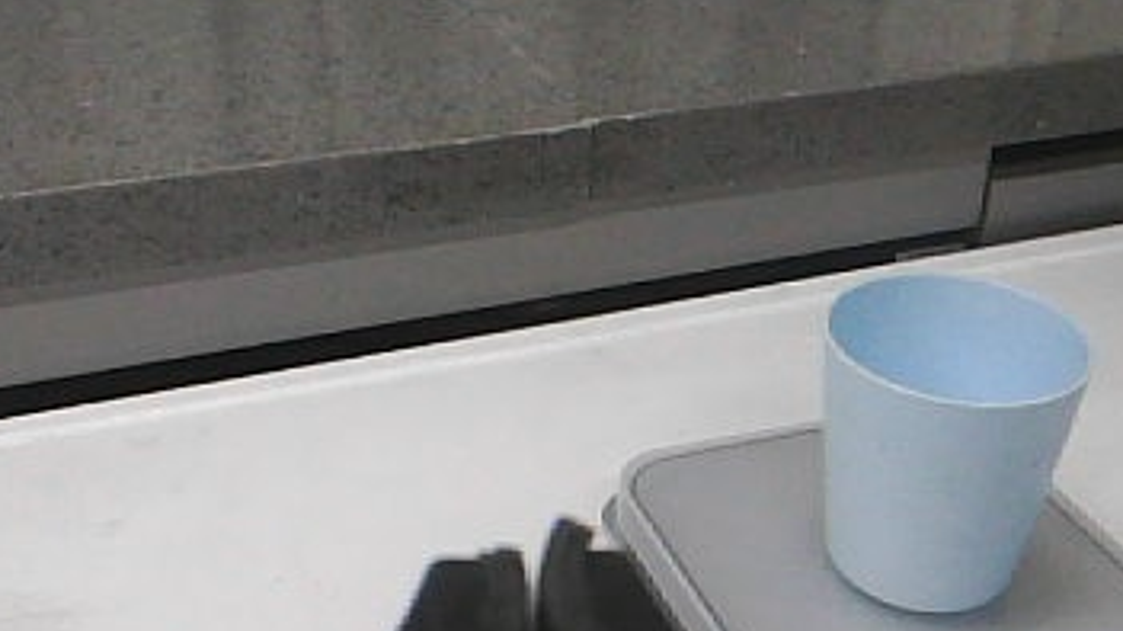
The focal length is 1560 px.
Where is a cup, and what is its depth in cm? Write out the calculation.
Location: (955, 373)
Edges: (948, 611), (960, 278)
Size in pixels = sqrt((960 - 948)^2 + (611 - 278)^2) = 333 px
True size ≈ 10.1 cm
Depth = focal length * true size / size in pixels = 1560 * 10.1 / 333 = 47.3 cm
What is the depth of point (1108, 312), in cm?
71.7
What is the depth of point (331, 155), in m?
0.623
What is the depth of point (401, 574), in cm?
54.5
